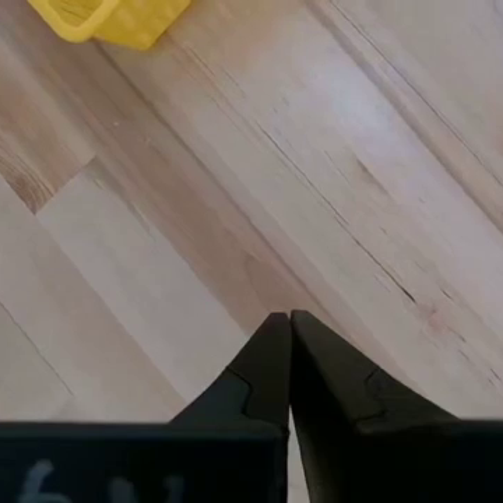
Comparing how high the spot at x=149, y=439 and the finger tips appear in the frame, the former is lower.
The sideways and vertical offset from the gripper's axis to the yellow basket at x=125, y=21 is 5.4 cm left and 7.7 cm up.
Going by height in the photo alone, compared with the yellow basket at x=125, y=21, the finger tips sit lower.
